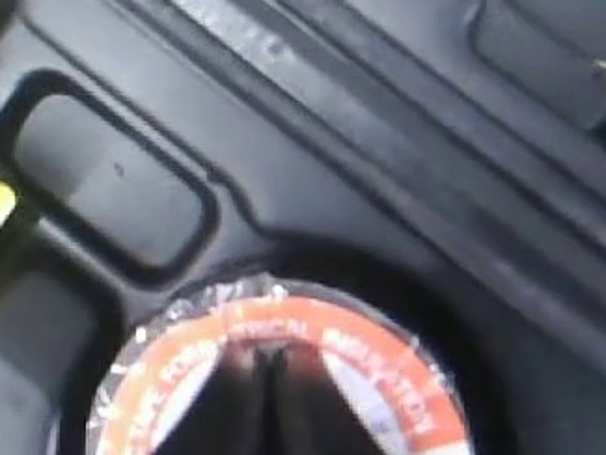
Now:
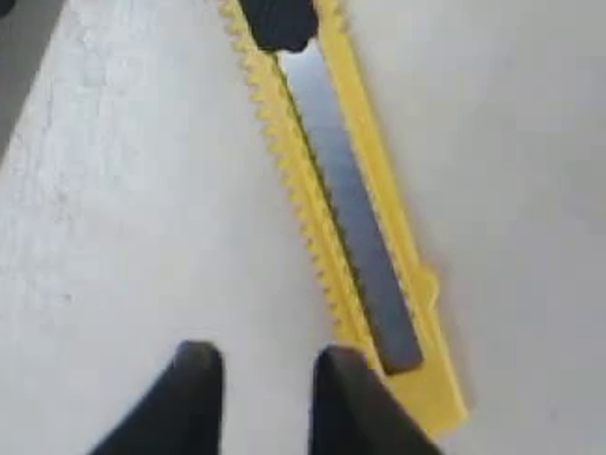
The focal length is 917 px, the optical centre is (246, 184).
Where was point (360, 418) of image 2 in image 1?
on the gripper
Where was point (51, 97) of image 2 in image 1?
out of view
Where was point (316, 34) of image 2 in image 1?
out of view
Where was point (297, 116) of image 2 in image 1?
out of view
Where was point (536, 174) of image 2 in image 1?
out of view
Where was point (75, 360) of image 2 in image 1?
out of view
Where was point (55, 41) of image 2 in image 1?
out of view
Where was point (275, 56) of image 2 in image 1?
out of view
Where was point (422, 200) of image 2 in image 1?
out of view
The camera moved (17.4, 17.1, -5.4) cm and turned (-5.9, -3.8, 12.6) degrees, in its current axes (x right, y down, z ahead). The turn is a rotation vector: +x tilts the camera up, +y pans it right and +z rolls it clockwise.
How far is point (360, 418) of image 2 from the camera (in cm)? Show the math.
Same point in image 1: it moves with the camera, so can't triangulate
Depth by eye ≈ 9.5 cm
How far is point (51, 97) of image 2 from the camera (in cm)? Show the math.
Same point in image 1: out of view, so can't triangulate
Depth by eye ≈ 21.2 cm
